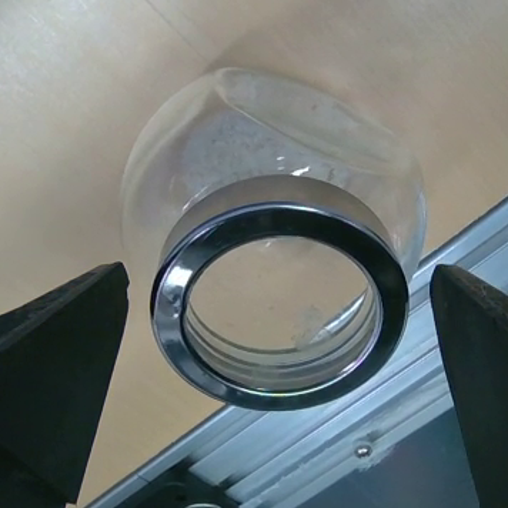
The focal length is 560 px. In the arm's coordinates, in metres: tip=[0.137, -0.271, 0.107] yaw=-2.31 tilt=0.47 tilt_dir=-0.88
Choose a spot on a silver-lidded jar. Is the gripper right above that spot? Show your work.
Silver-lidded jar: at (276, 213)
Going straight down, the gripper lands at: (270, 158)
Error right in the image ~ -0.001 m
Error up in the image ~ 0.022 m, ignoring height (the point only appears below the landing spot because of the viewpoint)
Image right, in the arm's axes = (cos(yaw), sin(yaw)) = (cos(-2.31), sin(-2.31)) = (-0.674, -0.739)
Image up, in the arm's axes = (-sin(yaw), cos(yaw)) = (0.739, -0.674)
Move = error right * image right + error up * image up = -0.001 * (-0.674, -0.739) + 0.022 * (0.739, -0.674) = (0.017, -0.014) m
Goal = tip + move = (0.137, -0.271) + (0.017, -0.014) = (0.154, -0.285) m
Distance to move = sqrt(0.017**2 + (-0.014)**2) = 0.022 m
Lined up (within 0.02 m)? 0.022 >= 0.02, so no
